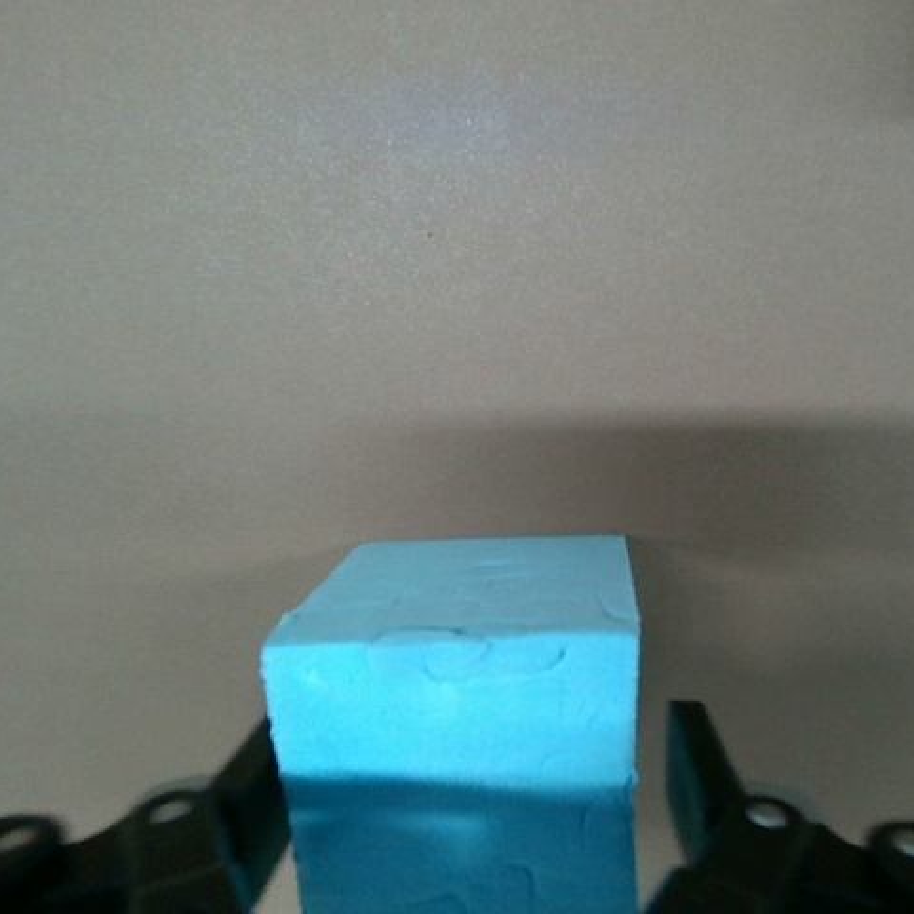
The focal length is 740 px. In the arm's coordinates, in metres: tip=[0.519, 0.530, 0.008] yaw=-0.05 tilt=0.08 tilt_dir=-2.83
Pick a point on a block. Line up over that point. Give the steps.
Block: at (454, 745)
Spot straight below the gripper: (497, 728)
Offset right in the picture ≈ -0.002 m
Offset up in the picture ≈ 0.018 m (as if seen from straight overhead; perspective puts the point's pixel below the landing spot)
Picture right, in the arm's axes = (cos(yaw), sin(yaw)) = (cos(-0.05), sin(-0.05)) = (0.999, -0.050)
Picture up, in the arm's axes = (-sin(yaw), cos(yaw)) = (0.050, 0.999)
Move = offset right * picture right + offset up * picture up = -0.002 * (0.999, -0.050) + 0.018 * (0.050, 0.999) = (-0.001, 0.018) m
New position = tip + move = (0.519, 0.530) + (-0.001, 0.018) = (0.518, 0.548) m
Distance to move = sqrt((-0.001)^2 + 0.018^2) = 0.018 m
Lined up before moving (within 0.02 m)? 0.018 < 0.02, so yes
